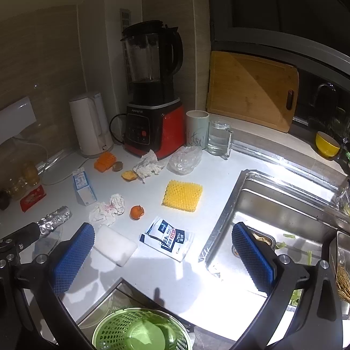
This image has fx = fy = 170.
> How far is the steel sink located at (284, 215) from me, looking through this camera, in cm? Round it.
I'd say 53cm.
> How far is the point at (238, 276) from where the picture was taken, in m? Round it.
About 0.43m.
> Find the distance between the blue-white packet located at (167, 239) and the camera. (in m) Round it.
Maybe 0.34m.
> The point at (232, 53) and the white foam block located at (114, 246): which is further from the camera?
Probably the point at (232, 53).
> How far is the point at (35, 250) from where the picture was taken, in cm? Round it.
29cm, roughly.
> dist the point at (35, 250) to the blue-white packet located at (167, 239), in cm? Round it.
~36cm
